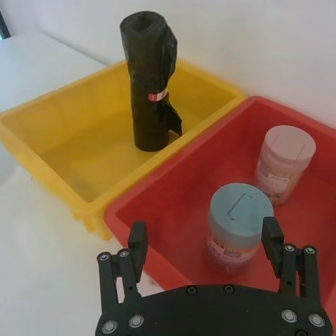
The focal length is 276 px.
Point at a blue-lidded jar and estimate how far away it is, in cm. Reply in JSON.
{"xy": [241, 224], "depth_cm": 20.5}
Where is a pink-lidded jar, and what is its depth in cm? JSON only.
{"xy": [285, 161], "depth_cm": 25.9}
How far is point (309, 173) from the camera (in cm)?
34.5
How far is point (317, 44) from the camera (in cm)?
28.7
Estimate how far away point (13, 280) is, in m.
0.26
